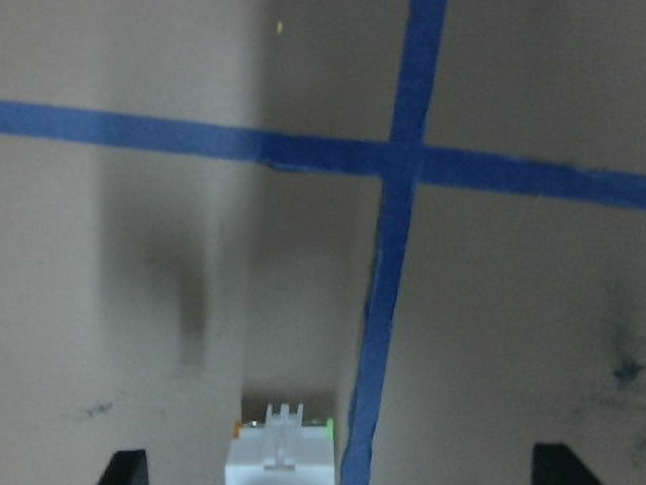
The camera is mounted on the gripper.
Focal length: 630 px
**Question:** Depth estimate for the spot at <33, 169>, please.
**Answer:** 179 mm

**Question:** 500 mm: is the spot at <539, 409> farther than that from the camera?
**Answer:** no

**Question:** The spot at <175, 341> — depth?
**Answer:** 194 mm

**Question:** For this image, determine the depth of the spot at <432, 478>.
**Answer:** 208 mm

**Question:** Estimate the distance from the camera to the spot at <300, 307>.
**Answer:** 192 mm

**Question:** What distance separates the spot at <64, 442> from the spot at <175, 341>?
**Answer:** 52 mm

**Question:** Am I right that the spot at <64, 442> is closer to the camera than the spot at <288, 61>, or not?
**Answer:** no

